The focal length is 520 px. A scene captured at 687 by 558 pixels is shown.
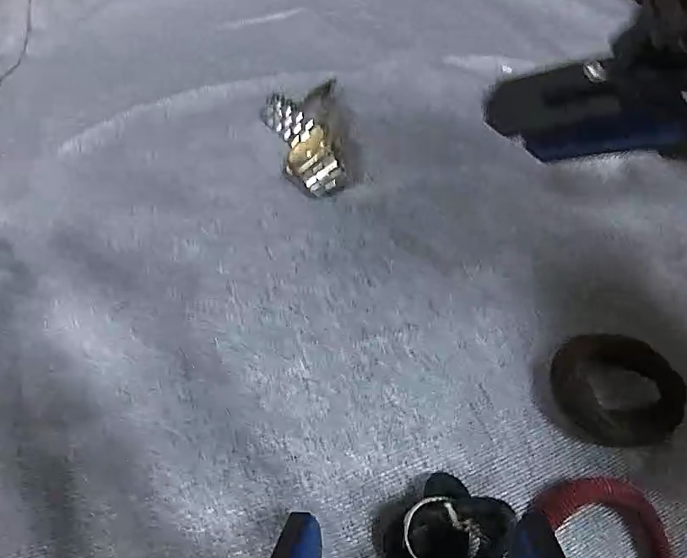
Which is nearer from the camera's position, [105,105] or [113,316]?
[113,316]

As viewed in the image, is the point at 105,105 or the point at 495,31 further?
the point at 495,31

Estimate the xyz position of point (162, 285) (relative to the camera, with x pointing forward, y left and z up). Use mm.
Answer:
(180, 66, 0)

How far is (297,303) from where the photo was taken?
0.175 meters

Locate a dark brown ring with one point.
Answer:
[616, 389]

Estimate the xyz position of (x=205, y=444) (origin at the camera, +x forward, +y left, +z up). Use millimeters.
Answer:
(141, 41, -46)

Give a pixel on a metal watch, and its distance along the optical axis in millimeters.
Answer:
(312, 144), 222 millimeters

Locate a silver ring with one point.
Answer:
(443, 544)

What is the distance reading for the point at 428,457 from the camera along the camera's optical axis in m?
0.140

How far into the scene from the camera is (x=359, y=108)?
25.7 centimetres

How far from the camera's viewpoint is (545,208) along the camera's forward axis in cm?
20.9

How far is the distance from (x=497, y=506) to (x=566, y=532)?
0.092 feet

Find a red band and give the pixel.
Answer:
(616,533)

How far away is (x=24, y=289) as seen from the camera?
18.5 cm

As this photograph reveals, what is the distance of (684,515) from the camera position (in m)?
0.125

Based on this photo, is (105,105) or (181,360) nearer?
(181,360)

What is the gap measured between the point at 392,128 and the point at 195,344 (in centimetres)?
14.3

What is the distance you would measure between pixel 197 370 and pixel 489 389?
3.63 inches

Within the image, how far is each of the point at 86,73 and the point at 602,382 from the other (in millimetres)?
367

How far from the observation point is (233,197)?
212 millimetres

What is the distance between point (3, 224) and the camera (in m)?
0.217
